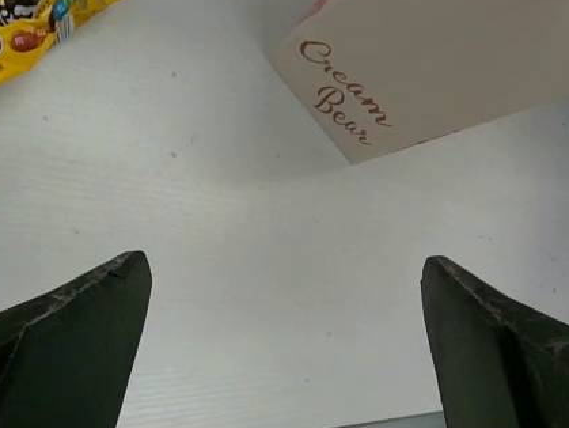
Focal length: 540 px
Q1. Which is the more distant of the spot at (334,41) and the spot at (429,404)?
A1. The spot at (429,404)

Q2. Which one is closer up, the spot at (459,103) or the spot at (41,406)?
A2. The spot at (41,406)

Q3. Guess how far the spot at (48,14) is from the lens. Report lengths in inches.
A3. Approximately 11.1in

